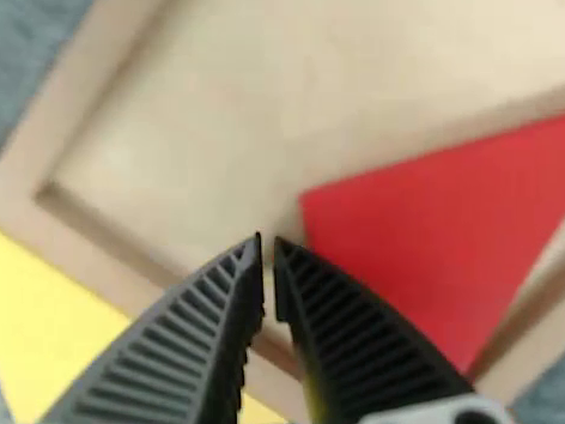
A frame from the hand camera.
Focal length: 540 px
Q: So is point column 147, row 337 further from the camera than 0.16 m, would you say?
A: no
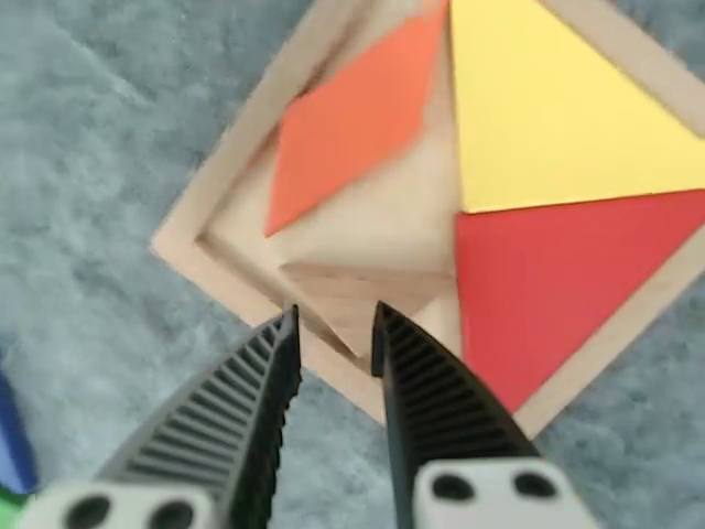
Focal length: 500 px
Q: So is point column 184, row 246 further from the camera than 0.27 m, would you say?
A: no
